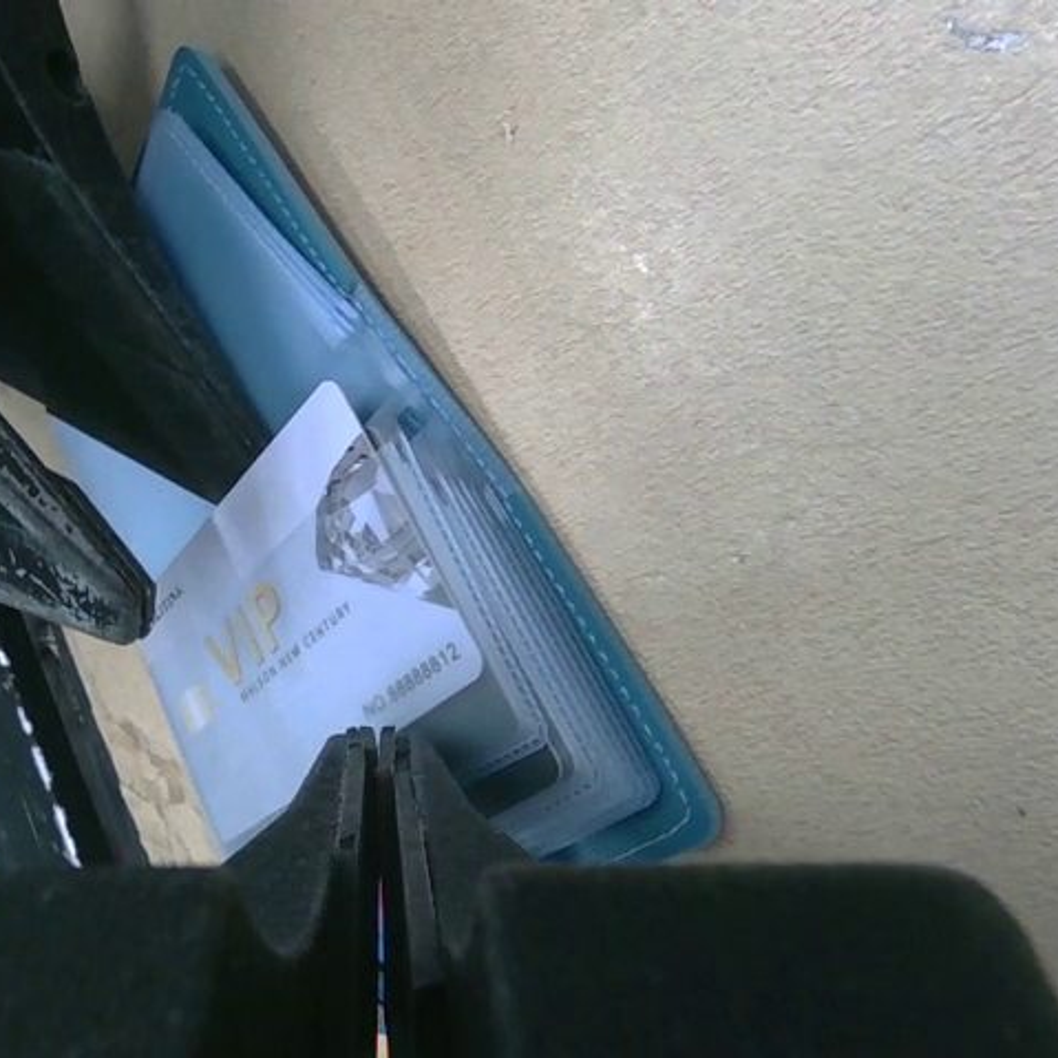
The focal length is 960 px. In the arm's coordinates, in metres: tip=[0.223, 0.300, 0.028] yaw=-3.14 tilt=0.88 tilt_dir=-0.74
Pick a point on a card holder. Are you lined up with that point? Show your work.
Card holder: pixel (369, 358)
Going straight down, the gripper lands at: (479, 729)
Offset right in the image ≈ -0.015 m
Offset up in the image ≈ 0.062 m
Image right, in the arm's axes = (cos(yaw), sin(yaw)) = (cos(-3.14), sin(-3.14)) = (-1.000, -0.002)
Image up, in the arm's axes = (-sin(yaw), cos(yaw)) = (0.002, -1.000)
Move = offset right * image right + offset up * image up = -0.015 * (-1.000, -0.002) + 0.062 * (0.002, -1.000) = (0.015, -0.062) m
Goal = tip + move = (0.223, 0.300) + (0.015, -0.062) = (0.238, 0.238) m
Distance to move = sqrt(0.015^2 + (-0.062)^2) = 0.064 m
Lined up (within 0.02 m)? 0.064 >= 0.02, so no
